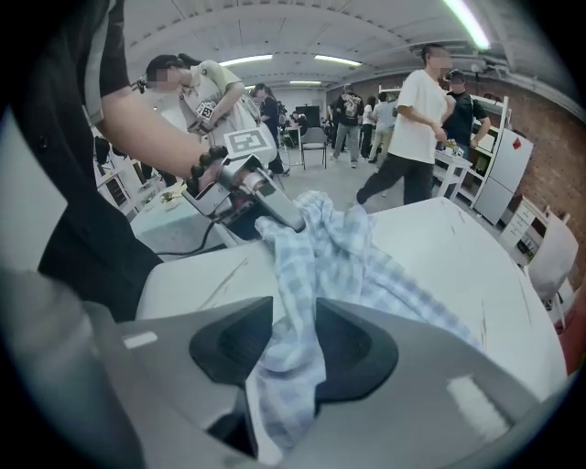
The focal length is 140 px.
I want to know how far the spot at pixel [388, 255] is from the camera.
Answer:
about 0.160 metres
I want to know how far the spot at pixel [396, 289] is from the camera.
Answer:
about 0.131 metres
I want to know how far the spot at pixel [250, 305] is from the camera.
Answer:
about 0.087 metres
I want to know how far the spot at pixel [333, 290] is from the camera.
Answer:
about 0.136 metres
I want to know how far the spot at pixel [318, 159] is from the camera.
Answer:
about 3.139 metres
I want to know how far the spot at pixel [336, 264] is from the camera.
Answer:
about 0.157 metres
